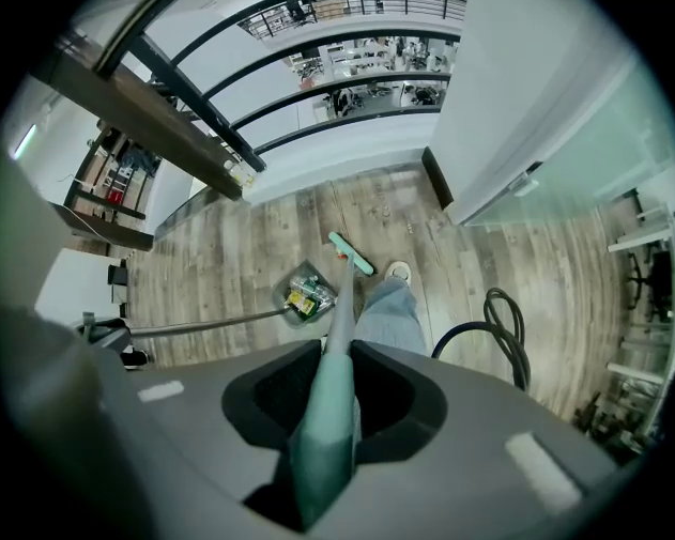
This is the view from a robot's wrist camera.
pixel of the dustpan: 304,273
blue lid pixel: blue lid not found
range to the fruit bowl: not found
